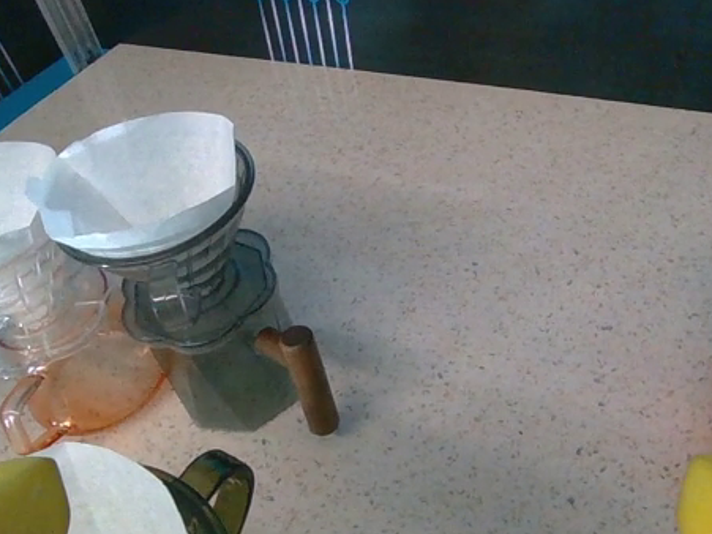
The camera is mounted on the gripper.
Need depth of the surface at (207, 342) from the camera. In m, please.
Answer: about 0.349 metres
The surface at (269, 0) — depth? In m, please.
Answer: about 0.709 metres
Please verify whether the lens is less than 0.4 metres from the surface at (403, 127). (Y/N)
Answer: N
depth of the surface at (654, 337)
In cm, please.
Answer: about 41.4 centimetres
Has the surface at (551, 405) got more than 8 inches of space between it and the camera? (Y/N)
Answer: Y
